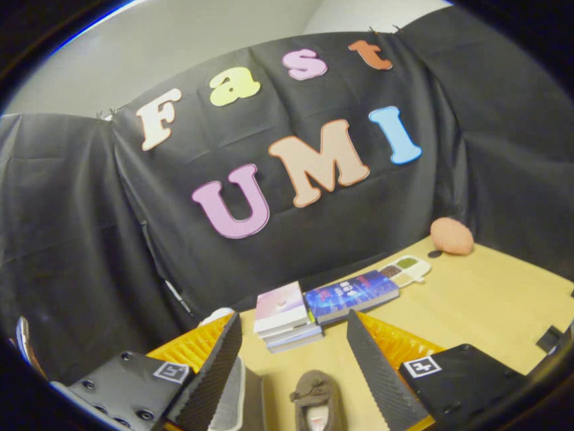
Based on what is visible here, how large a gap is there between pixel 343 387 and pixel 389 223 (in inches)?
30.71

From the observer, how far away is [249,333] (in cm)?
65.0

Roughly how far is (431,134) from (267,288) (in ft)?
3.744

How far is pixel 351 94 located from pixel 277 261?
0.928 meters

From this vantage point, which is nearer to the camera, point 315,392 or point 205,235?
point 315,392

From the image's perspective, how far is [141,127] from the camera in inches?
33.02

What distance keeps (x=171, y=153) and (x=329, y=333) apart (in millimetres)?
1019

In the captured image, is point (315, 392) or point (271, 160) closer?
point (315, 392)

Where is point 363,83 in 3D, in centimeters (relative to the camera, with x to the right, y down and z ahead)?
(33.5, -71.1, 78.7)

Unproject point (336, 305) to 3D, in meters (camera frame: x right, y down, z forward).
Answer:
(0.134, 0.283, 0.541)

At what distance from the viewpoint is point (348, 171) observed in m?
0.865

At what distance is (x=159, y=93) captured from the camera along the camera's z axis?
80.7cm

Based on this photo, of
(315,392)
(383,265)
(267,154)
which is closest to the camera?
(315,392)

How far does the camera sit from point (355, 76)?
78.2 centimetres

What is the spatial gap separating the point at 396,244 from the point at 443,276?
38.2cm

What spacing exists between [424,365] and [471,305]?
52.5 centimetres

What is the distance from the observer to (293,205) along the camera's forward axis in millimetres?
902

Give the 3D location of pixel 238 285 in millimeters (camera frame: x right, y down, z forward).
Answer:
(-237, 382, 980)

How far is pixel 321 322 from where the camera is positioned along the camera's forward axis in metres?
0.516

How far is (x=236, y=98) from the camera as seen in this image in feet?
2.672

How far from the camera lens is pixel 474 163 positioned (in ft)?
2.381

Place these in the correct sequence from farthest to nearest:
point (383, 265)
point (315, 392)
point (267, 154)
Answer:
point (267, 154), point (383, 265), point (315, 392)

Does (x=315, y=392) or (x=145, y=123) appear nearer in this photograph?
(x=315, y=392)
